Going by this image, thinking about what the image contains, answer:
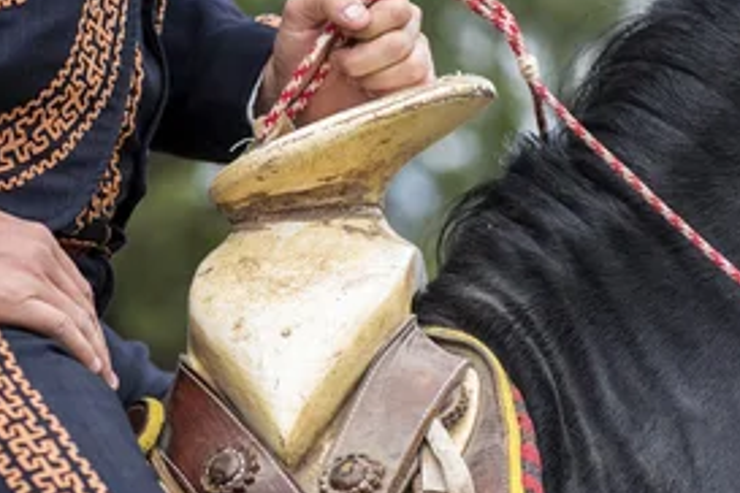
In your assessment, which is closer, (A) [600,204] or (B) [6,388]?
(B) [6,388]

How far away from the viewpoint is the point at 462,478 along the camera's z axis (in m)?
4.37

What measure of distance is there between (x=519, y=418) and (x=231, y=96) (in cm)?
126

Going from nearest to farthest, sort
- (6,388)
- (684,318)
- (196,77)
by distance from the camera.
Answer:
1. (6,388)
2. (684,318)
3. (196,77)

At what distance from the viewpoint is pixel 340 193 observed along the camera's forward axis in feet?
16.1

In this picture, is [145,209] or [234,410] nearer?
[234,410]

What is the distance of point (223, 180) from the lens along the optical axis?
4930 mm

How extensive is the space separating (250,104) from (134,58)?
87 centimetres

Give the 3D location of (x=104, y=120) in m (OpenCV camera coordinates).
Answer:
(-0.32, -0.15, 4.67)

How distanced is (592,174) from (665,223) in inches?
6.1

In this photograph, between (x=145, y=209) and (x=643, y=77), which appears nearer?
(x=643, y=77)

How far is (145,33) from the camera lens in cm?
501

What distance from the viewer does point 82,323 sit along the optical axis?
14.1 ft

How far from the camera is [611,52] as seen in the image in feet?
16.8

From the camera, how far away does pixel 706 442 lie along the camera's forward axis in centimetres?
463

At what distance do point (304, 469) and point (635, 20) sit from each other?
947 millimetres

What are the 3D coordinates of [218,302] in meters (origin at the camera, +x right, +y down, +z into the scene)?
(-0.18, 0.07, 4.75)

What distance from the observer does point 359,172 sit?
4.89 metres

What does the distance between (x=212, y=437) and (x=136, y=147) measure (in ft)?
1.77

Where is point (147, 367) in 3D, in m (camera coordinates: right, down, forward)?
(-0.30, 0.16, 5.30)

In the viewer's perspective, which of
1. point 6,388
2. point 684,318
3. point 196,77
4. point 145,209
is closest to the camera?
point 6,388

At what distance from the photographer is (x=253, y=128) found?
18.4 feet

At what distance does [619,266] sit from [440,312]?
25 centimetres
